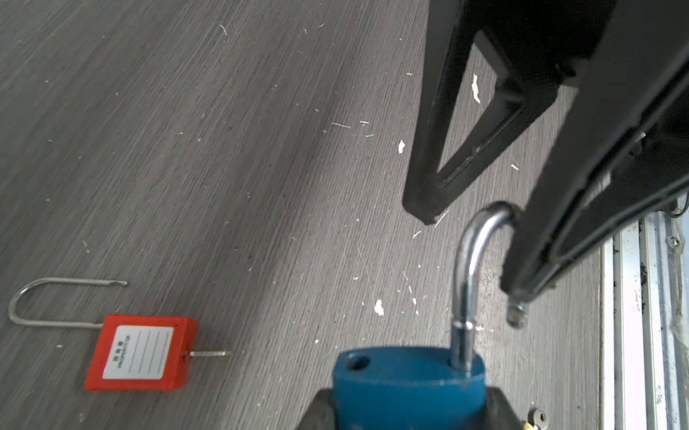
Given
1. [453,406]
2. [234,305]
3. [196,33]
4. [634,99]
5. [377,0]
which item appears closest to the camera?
[634,99]

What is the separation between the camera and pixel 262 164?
11.80 inches

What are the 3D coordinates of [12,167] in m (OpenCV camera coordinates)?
(-0.223, -0.031, 0.285)

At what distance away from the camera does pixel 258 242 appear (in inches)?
10.90

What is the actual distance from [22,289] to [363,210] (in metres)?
0.220

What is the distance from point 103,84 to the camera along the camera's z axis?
1.033 ft

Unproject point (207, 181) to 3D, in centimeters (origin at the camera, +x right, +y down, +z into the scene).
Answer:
(-10.2, -2.4, 29.2)

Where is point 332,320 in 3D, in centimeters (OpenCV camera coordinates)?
(-0.6, 7.2, 26.0)

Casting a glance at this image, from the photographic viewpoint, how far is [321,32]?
356 mm

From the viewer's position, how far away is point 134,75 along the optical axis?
0.320 m

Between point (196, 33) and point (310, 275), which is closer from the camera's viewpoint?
point (310, 275)

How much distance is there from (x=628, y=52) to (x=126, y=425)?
0.291 metres

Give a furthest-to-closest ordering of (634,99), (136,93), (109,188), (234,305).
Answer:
(136,93) → (109,188) → (234,305) → (634,99)

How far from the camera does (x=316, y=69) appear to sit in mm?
339

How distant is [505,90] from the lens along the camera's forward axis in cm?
13.0

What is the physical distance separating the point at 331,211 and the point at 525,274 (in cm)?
21.6

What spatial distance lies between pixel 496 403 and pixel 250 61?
332 mm

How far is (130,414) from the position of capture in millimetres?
236

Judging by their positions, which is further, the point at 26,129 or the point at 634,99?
the point at 26,129

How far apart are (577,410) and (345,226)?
22.9cm

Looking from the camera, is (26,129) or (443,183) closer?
(443,183)

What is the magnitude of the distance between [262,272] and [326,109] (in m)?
0.147

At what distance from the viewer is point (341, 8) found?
0.370m
